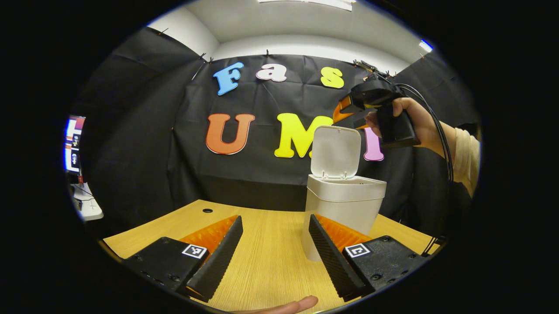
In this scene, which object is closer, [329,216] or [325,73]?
[329,216]

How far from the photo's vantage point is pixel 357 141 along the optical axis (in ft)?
1.367

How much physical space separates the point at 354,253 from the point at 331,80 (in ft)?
3.523

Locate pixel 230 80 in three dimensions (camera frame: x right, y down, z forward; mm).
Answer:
(-315, -608, 758)

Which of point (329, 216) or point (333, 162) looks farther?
point (333, 162)

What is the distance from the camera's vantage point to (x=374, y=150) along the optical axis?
2.361ft

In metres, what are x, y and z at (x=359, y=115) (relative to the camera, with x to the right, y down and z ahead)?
(0.541, -0.340, 0.768)

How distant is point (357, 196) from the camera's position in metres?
0.256

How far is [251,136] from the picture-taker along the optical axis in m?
0.751

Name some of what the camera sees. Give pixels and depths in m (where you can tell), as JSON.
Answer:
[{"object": "wooden table", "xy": [267, 262], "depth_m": 0.281}, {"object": "white desktop bin", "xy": [338, 204], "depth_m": 0.259}, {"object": "monitor", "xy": [73, 144]}]

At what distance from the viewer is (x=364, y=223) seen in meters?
0.268

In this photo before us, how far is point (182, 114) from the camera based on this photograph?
67.6 cm

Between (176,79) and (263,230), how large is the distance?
1.085 m

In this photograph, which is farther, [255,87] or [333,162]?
[255,87]

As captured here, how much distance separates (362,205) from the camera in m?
0.260

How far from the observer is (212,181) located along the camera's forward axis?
71.7 cm

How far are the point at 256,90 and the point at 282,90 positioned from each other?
6.46 inches

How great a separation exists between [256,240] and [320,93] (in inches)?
37.93
